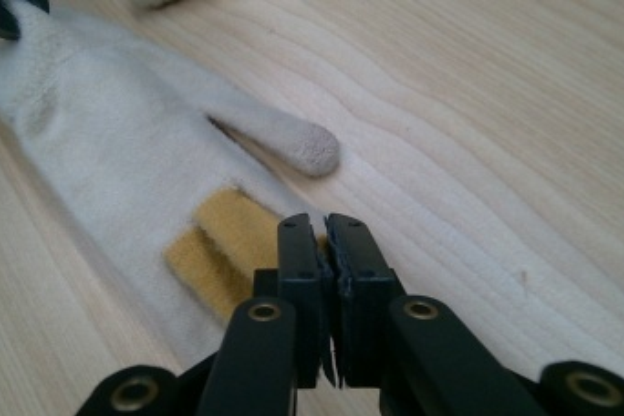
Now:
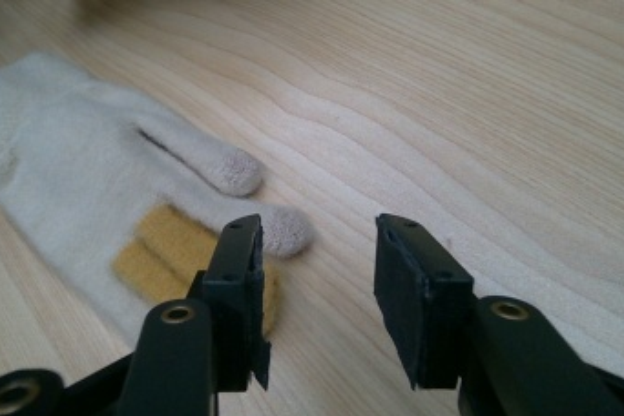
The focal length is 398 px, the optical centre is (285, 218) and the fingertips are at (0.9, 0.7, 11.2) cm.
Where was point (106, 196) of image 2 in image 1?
[169, 175]
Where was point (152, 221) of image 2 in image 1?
[215, 208]
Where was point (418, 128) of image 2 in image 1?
[495, 149]
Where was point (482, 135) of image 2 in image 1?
[562, 164]
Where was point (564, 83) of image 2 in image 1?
out of view
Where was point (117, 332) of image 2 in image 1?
[171, 334]
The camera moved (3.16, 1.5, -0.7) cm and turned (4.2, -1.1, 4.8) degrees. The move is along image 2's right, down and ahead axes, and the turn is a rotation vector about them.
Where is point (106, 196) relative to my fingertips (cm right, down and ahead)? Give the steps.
In image 1: (169, 175)
Lens distortion: small
With the camera's turn undone = (169, 175) rotated by (-4.2, 1.1, -4.8) degrees = (176, 214)
Shift in x = 176 − 106 = 70 px
Pixels from centre = 176 − 285 = -109 px
Depth = (focal length × move right − pixels from centre × move ahead) / shift = (398 × 3.16 − (-109) × (-0.7)) / 70 = (1257.68 − 76.3) / 70 = 1181.38 / 70 = 16.9 cm
Right of the camera = (x − centre x) × depth / focal length = (106 − 285) × 16.9 / 398 = -7.6 cm
Down from the camera = (y − centre y) × depth / focal length = (196 − 218) × 16.9 / 398 = -0.9 cm
From the fingertips = (right, down, depth) − fingertips = (-7.6, -0.9, 16.9) − (0.9, 0.7, 11.2) = (-8.5, -1.6, 5.7) cm
Is that point where the fingertips would close? no
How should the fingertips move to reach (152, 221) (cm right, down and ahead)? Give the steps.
In image 1: (215, 208)
Lens distortion: small
With the camera's turn undone = (215, 208) rotated by (-4.2, 1.1, -4.8) degrees = (223, 243)
Shift in x = 223 − 152 = 71 px
Pixels from centre = 223 − 285 = -62 px
Depth = (focal length × move right − pixels from centre × move ahead) / shift = (398 × 3.16 − (-62) × (-0.7)) / 71 = (1257.68 − 43.4) / 71 = 1214.28 / 71 = 17.1 cm
Right of the camera = (x − centre x) × depth / focal length = (152 − 285) × 17.1 / 398 = -5.7 cm
Down from the camera = (y − centre y) × depth / focal length = (221 − 218) × 17.1 / 398 = 0.1 cm
From the fingertips = (right, down, depth) − fingertips = (-5.7, 0.1, 17.1) − (0.9, 0.7, 11.2) = (-6.6, -0.6, 5.9) cm
Is that point where the fingertips would close? no
